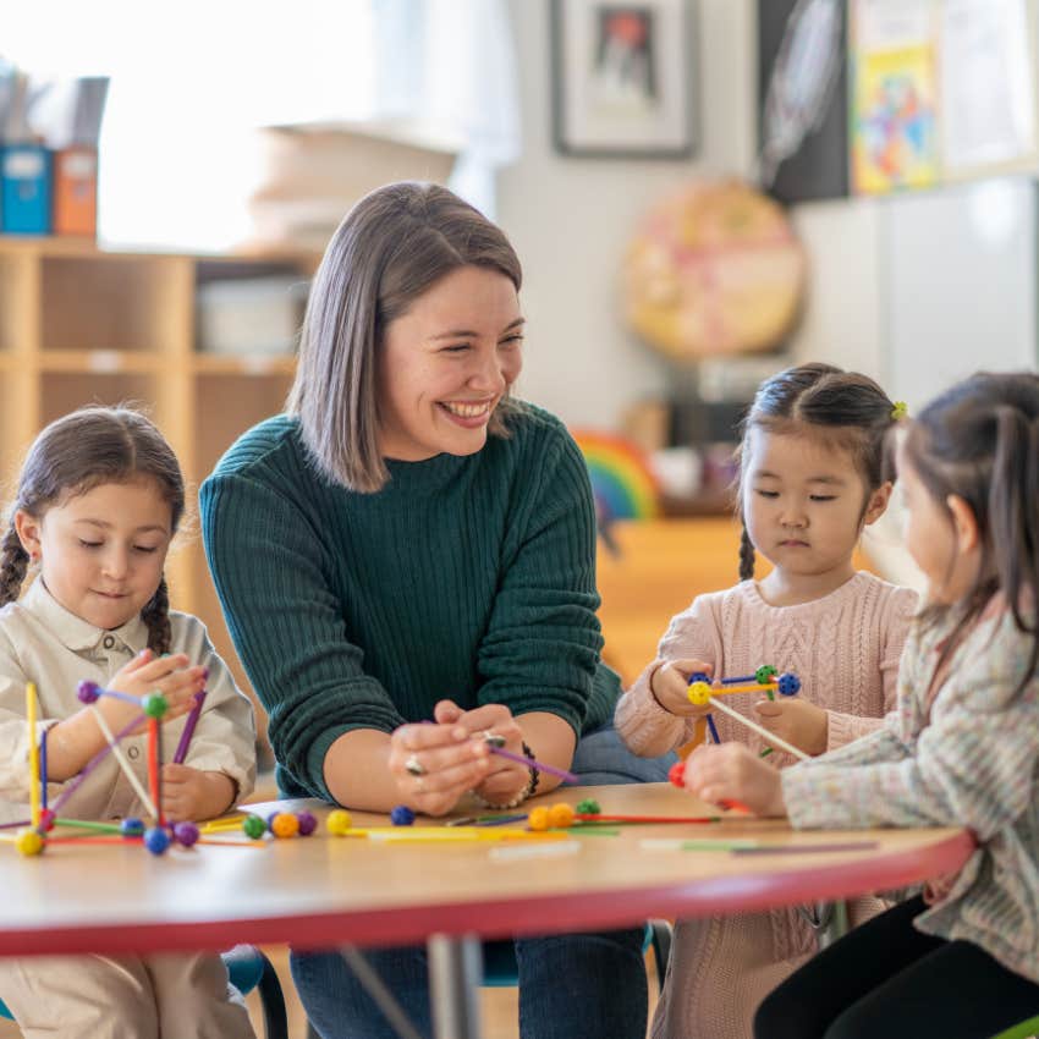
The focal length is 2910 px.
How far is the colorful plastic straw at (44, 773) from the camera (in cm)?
204.8
